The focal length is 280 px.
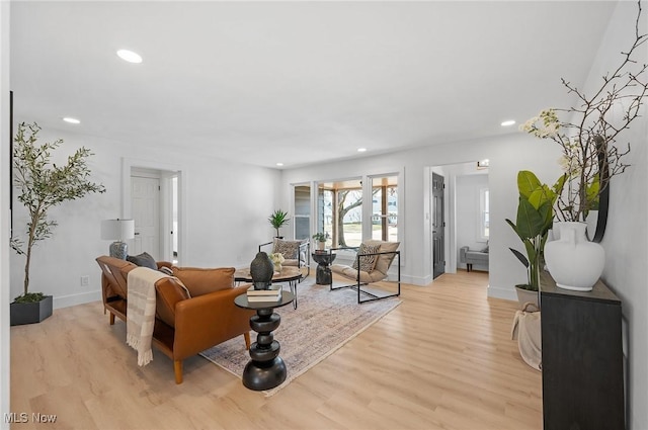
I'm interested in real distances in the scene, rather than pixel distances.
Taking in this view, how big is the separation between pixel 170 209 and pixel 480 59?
19.5 ft

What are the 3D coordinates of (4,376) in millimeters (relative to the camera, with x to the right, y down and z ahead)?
(-1242, 630, 1106)

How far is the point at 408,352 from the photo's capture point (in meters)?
2.62

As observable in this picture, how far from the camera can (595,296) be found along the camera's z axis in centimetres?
137

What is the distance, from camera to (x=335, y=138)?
4.25 m

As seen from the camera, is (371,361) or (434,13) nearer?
(434,13)

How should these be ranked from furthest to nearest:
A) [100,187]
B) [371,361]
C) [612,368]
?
[100,187] → [371,361] → [612,368]

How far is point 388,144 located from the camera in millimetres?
4664

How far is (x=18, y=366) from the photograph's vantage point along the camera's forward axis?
7.74 feet

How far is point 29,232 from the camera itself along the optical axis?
138 inches

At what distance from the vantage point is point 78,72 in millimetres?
2305

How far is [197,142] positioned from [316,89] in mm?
2668

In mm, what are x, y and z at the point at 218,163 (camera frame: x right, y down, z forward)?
(-2149, -1049, 5777)

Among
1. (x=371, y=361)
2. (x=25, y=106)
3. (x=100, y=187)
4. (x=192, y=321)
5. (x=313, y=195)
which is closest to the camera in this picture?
(x=192, y=321)

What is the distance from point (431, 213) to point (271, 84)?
386 cm

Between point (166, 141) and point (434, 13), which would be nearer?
point (434, 13)

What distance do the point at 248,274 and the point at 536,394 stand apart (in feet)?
10.2

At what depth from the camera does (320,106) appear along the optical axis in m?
3.03

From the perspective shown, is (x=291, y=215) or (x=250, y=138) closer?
(x=250, y=138)

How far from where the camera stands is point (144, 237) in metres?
5.68

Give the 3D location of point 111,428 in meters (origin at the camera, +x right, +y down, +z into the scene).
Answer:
(-1.27, 1.28, 1.71)

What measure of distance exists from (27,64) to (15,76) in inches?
13.8

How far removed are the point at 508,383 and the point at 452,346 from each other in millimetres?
607
